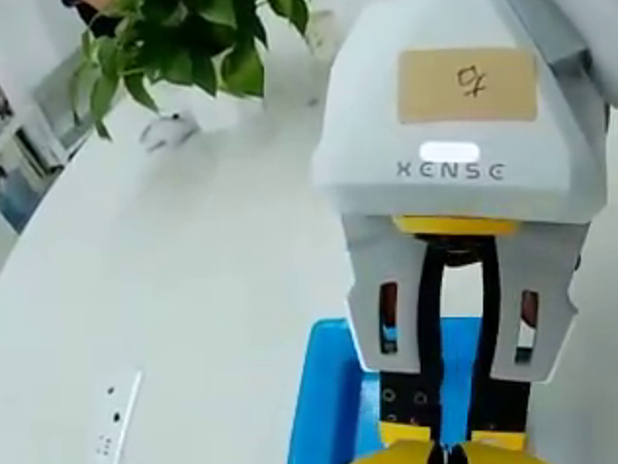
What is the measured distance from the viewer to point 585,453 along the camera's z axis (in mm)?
190

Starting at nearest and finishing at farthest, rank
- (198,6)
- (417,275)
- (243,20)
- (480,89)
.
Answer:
(480,89)
(417,275)
(198,6)
(243,20)

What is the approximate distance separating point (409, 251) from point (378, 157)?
2.85 inches

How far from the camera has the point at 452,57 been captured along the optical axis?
0.224ft

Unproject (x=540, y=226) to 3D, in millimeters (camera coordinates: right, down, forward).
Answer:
(74, -3, 118)

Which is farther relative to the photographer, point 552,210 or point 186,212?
point 186,212

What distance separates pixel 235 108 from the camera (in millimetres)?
621

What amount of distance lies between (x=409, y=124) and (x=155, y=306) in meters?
0.42

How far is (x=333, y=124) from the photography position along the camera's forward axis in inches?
3.11

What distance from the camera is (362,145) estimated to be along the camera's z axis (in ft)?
0.24

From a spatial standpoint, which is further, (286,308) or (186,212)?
(186,212)

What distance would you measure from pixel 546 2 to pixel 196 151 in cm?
62.1

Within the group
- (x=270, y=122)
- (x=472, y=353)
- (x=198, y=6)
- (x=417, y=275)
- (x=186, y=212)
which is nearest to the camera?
(x=417, y=275)

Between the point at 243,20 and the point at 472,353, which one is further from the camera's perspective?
the point at 243,20

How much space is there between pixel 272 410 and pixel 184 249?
240mm

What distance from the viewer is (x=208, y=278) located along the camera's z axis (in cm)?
43.0

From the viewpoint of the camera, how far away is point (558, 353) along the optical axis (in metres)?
0.12

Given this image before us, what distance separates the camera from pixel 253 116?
0.64m

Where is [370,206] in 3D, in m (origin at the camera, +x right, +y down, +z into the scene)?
(0.012, -0.005, 0.081)

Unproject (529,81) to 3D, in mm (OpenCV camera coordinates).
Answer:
(37, -28, 63)

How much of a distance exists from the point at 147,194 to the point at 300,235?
315mm

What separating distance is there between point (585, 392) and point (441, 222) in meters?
0.23

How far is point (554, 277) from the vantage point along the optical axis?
0.12m
